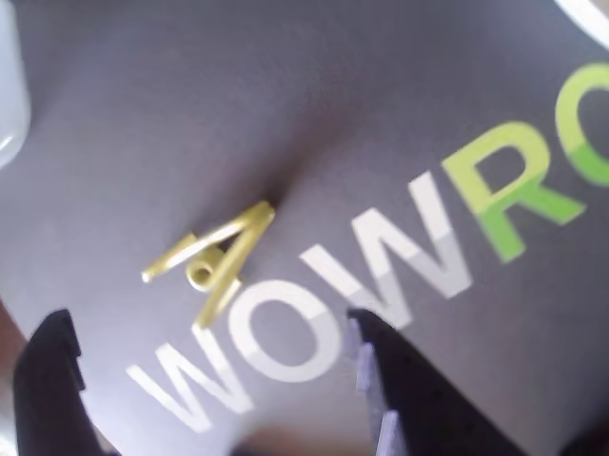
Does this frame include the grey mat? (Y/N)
Y
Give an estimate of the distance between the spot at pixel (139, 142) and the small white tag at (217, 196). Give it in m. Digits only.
small white tag not found
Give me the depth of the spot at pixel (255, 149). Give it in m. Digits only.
0.14
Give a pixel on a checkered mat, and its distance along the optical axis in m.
no checkered mat in this image
